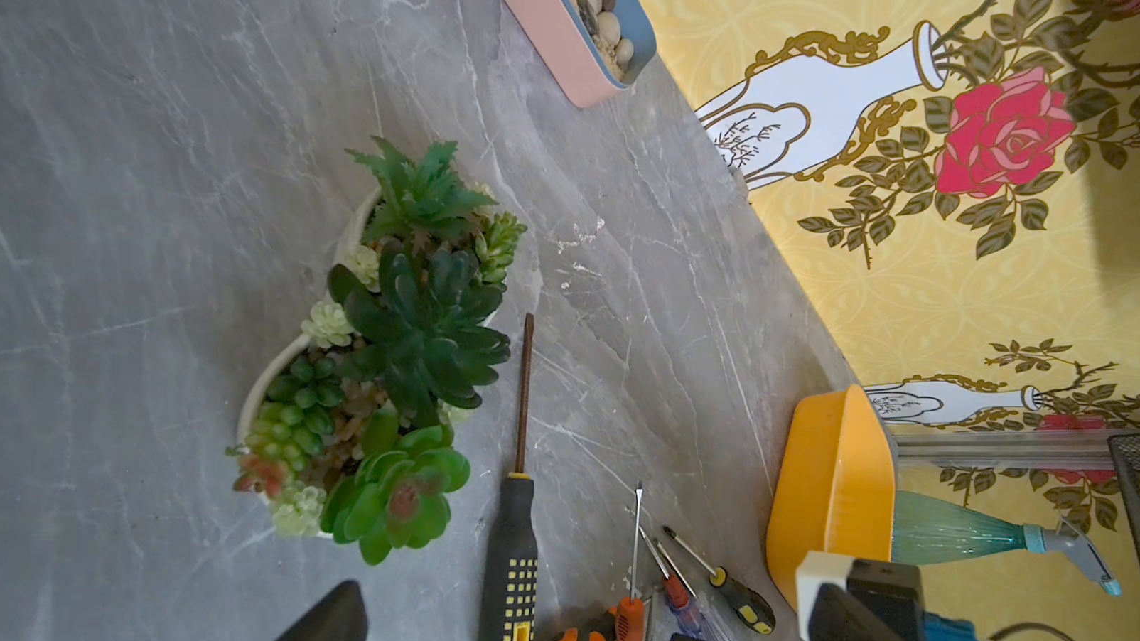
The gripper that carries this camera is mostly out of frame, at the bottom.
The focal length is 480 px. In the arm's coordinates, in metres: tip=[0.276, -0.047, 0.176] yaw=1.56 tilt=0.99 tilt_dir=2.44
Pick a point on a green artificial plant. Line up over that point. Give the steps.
Green artificial plant: pixel (385, 510)
Spot straight below the gripper: (365, 541)
Error right in the image ≈ 0.006 m
Error up in the image ≈ 0.010 m
Image right, in the arm's axes = (cos(yaw), sin(yaw)) = (cos(1.56), sin(1.56)) = (0.011, 1.000)
Image up, in the arm's axes = (-sin(yaw), cos(yaw)) = (-1.000, 0.011)
Move = error right * image right + error up * image up = 0.006 * (0.011, 1.000) + 0.010 * (-1.000, 0.011) = (-0.010, 0.006) m
Target = tip + move = (0.276, -0.047) + (-0.010, 0.006) = (0.266, -0.041) m
Length of the move = sqrt((-0.010)^2 + 0.006^2) = 0.012 m
Lined up to begin with (within 0.02 m)? 0.012 < 0.02, so yes
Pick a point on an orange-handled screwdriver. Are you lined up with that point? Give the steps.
Orange-handled screwdriver: pixel (627, 614)
Spot straight below the gripper: (365, 541)
Error right in the image ≈ 0.188 m
Error up in the image ≈ -0.066 m
Image right, in the arm's axes = (cos(yaw), sin(yaw)) = (cos(1.56), sin(1.56)) = (0.011, 1.000)
Image up, in the arm's axes = (-sin(yaw), cos(yaw)) = (-1.000, 0.011)
Move = error right * image right + error up * image up = 0.188 * (0.011, 1.000) + (-0.066) * (-1.000, 0.011) = (0.068, 0.187) m
Target = tip + move = (0.276, -0.047) + (0.068, 0.187) = (0.344, 0.140) m
Length of the move = sqrt(0.068^2 + 0.187^2) = 0.199 m
Lined up (within 0.02 m)? 0.199 >= 0.02, so no
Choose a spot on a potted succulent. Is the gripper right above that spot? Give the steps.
Potted succulent: pixel (357, 404)
Spot straight below the gripper: (365, 541)
Error right in the image ≈ -0.004 m
Error up in the image ≈ 0.048 m
Image right, in the arm's axes = (cos(yaw), sin(yaw)) = (cos(1.56), sin(1.56)) = (0.011, 1.000)
Image up, in the arm's axes = (-sin(yaw), cos(yaw)) = (-1.000, 0.011)
Move = error right * image right + error up * image up = -0.004 * (0.011, 1.000) + 0.048 * (-1.000, 0.011) = (-0.048, -0.003) m
Target = tip + move = (0.276, -0.047) + (-0.048, -0.003) = (0.228, -0.050) m
Length of the move = sqrt((-0.048)^2 + (-0.003)^2) = 0.048 m
Lined up (within 0.02 m)? 0.048 >= 0.02, so no
